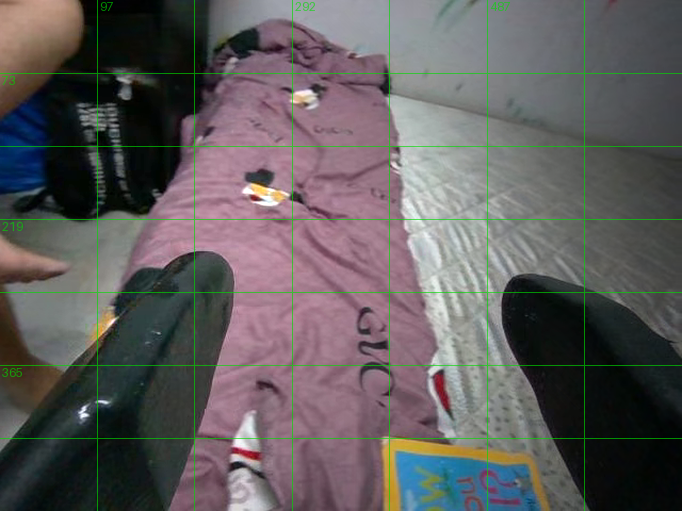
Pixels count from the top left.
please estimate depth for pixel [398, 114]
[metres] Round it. 1.23 m
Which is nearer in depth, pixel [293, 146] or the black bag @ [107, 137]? Pixel [293, 146]
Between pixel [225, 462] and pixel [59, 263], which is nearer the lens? Pixel [225, 462]
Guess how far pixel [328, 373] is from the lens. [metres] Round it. 0.48 m
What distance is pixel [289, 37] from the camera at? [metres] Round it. 1.20 m
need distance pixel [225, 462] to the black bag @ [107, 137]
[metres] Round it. 0.96 m
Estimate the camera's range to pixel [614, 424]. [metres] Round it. 0.06 m
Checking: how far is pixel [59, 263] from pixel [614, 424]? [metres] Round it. 0.62 m
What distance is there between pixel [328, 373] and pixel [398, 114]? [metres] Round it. 0.93 m
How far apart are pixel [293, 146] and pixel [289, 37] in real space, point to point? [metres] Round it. 0.50 m
